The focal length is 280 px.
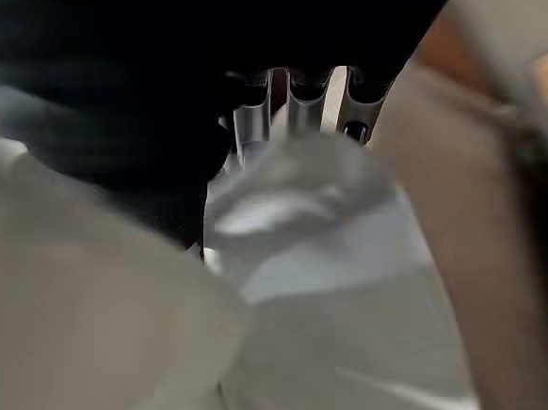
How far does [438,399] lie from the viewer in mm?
100

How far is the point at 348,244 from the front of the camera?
0.128 meters

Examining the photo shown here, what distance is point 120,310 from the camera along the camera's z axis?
0.197 feet

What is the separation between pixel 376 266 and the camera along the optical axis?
12.5 centimetres

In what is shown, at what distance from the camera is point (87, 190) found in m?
0.058

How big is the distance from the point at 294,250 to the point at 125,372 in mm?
80

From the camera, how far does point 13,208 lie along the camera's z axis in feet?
0.190

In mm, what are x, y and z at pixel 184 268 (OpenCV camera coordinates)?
(-22, 16, 70)

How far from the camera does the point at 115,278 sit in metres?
0.061

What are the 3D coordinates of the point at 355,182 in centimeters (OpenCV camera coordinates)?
(3.7, -1.0, 12.9)

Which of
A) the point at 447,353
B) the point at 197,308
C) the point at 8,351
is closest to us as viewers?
the point at 8,351

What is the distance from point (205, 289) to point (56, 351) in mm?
37

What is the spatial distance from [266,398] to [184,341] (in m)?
0.040

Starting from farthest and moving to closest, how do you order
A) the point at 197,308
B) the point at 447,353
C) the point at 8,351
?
the point at 447,353, the point at 197,308, the point at 8,351

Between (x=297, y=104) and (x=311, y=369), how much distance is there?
114mm

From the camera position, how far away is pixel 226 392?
0.307ft

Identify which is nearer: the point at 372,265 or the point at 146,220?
the point at 146,220

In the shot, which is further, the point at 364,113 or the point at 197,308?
the point at 364,113

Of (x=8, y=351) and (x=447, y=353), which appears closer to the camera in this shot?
(x=8, y=351)

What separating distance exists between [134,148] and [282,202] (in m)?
0.090

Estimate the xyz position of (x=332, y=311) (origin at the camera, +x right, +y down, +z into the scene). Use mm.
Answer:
(24, 44, 116)

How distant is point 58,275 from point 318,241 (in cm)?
9.6

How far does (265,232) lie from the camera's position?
13.1 cm
